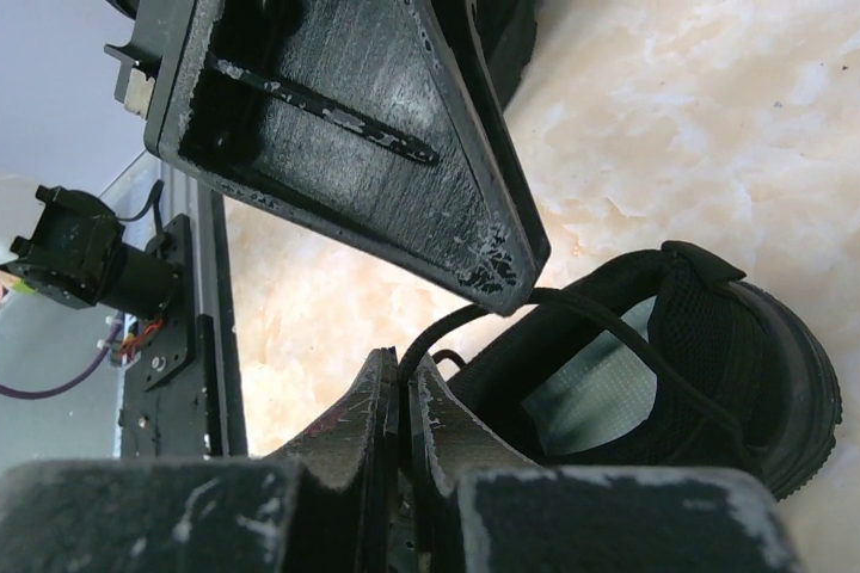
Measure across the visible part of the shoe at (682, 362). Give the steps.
True size ≈ 12.2 cm
Edges: (498, 336), (837, 385)
Size in pixels = √((837 - 498)² + (385 - 336)²) = 343 px
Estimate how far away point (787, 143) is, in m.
0.252
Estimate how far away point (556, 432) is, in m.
0.215
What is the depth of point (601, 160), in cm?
30.8
